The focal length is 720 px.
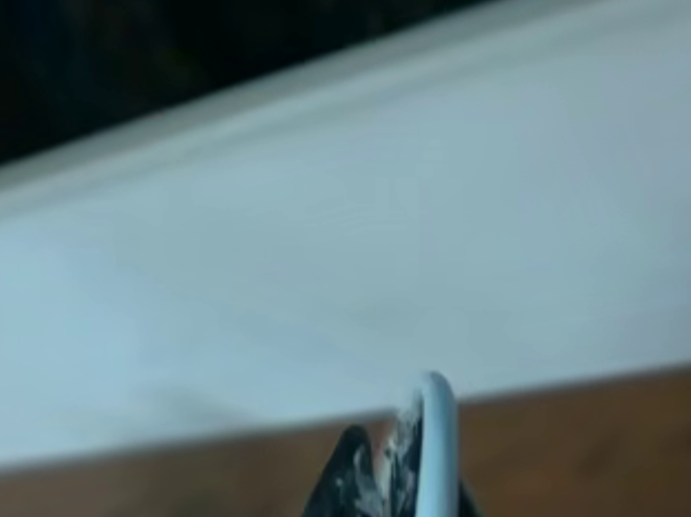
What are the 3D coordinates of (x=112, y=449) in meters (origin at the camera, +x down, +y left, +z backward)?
(0.236, 0.288, -0.912)

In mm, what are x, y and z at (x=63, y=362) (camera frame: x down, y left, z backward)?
(115, 312, -814)

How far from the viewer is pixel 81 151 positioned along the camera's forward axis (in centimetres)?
65.0

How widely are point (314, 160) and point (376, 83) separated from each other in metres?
0.09

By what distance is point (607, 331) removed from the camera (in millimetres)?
658

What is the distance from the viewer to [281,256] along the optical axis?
25.93 inches

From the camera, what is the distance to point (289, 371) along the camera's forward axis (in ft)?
2.50

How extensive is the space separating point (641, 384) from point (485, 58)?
37.0 cm

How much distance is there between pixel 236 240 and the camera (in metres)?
0.66

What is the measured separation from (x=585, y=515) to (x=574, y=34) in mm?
399

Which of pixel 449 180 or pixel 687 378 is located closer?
pixel 449 180

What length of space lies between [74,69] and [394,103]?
22.63 inches

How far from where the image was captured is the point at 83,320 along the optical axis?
29.95 inches

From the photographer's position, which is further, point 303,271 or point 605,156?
point 303,271

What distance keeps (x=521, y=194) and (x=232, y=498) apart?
1.508ft

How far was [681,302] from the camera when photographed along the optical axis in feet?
2.04

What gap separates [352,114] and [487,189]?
125mm

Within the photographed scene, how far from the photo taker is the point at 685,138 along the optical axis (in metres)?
0.52

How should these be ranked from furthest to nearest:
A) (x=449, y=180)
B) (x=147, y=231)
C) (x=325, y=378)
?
(x=325, y=378)
(x=147, y=231)
(x=449, y=180)

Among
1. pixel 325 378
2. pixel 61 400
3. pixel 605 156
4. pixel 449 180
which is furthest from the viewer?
pixel 61 400

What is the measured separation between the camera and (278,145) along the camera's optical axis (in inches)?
22.91

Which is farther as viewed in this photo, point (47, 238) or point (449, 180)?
point (47, 238)

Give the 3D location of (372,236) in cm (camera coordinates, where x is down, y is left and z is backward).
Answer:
(-2.0, -2.4, -62.6)
